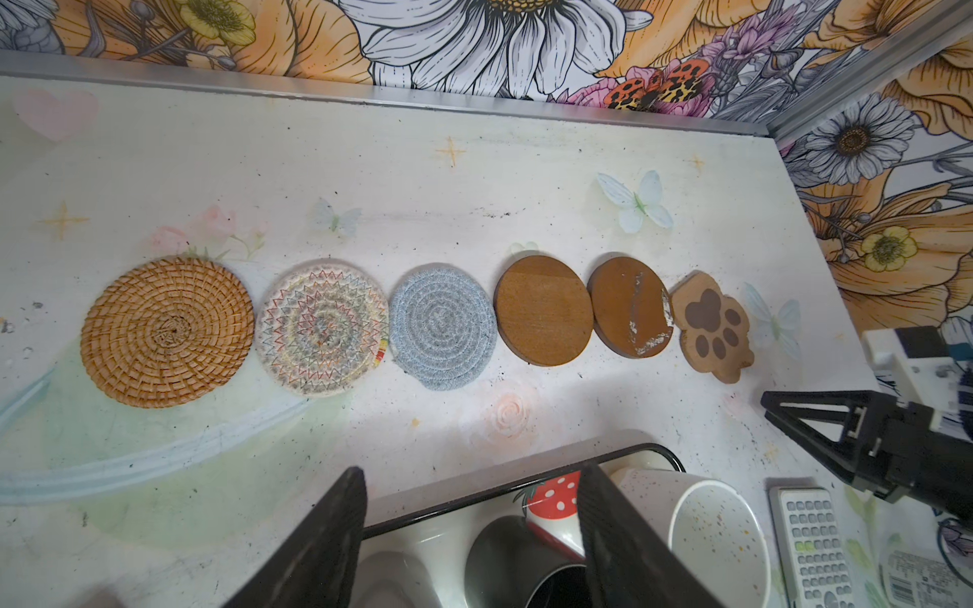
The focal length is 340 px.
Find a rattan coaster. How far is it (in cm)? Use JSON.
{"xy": [167, 334], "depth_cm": 25.6}
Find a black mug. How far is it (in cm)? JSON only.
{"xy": [518, 573], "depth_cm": 21.3}
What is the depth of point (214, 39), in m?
0.325
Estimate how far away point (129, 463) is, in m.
0.235
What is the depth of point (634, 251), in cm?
42.2
